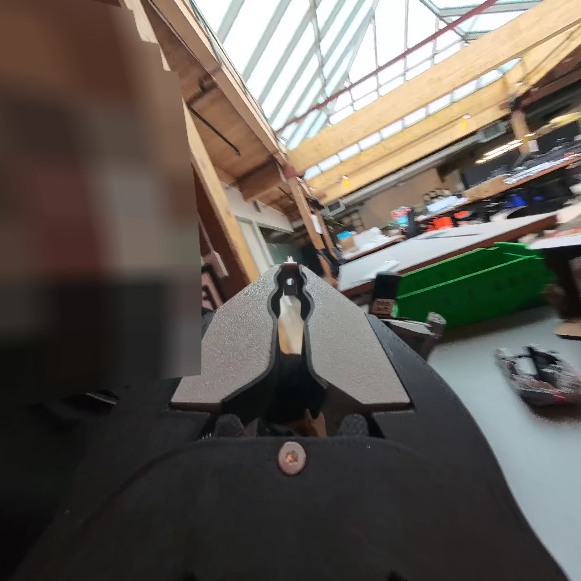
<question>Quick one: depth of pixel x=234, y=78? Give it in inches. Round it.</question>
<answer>122</answer>
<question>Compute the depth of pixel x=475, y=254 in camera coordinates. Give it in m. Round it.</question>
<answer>0.64</answer>
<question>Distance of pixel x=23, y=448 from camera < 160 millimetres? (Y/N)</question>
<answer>N</answer>
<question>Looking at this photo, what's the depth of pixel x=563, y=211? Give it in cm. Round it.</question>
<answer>156</answer>
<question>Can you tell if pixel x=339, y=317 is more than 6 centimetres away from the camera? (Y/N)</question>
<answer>Y</answer>
